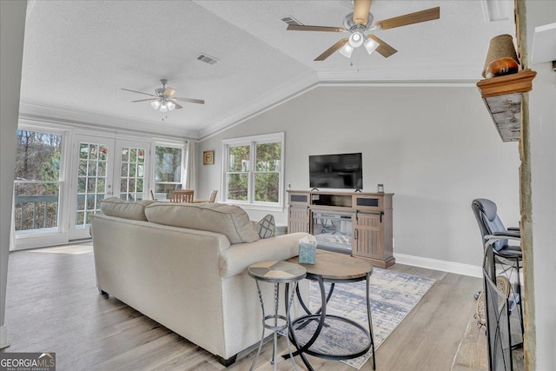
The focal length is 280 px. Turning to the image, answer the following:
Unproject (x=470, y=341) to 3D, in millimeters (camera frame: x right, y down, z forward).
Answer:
(1415, 1150, 2074)

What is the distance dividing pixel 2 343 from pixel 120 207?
1.25 meters

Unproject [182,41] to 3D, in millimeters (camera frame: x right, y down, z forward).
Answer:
(-1309, -1966, 3846)

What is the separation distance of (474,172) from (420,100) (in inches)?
51.1

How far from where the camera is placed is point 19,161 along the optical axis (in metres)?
4.88

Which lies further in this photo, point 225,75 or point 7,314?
point 225,75

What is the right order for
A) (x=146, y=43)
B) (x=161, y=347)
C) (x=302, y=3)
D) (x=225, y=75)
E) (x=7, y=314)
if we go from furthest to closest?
(x=225, y=75)
(x=146, y=43)
(x=302, y=3)
(x=7, y=314)
(x=161, y=347)

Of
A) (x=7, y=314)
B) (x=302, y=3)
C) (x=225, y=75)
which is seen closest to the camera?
(x=7, y=314)

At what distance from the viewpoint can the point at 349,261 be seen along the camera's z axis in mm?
1934

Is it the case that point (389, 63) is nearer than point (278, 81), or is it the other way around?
point (389, 63)

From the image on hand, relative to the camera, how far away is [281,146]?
5.89 meters

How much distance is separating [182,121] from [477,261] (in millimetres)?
6367

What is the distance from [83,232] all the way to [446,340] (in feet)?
20.6

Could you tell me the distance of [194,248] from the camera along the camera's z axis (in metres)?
1.88

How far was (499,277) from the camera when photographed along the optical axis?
175cm

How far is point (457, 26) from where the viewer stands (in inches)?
122

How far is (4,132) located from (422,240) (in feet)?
15.7

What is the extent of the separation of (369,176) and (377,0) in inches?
101

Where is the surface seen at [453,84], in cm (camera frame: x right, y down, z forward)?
(249, -143, 399)

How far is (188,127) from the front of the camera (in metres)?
7.27

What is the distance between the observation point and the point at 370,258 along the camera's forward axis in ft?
13.7

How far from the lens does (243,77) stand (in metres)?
5.16

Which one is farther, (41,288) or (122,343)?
(41,288)
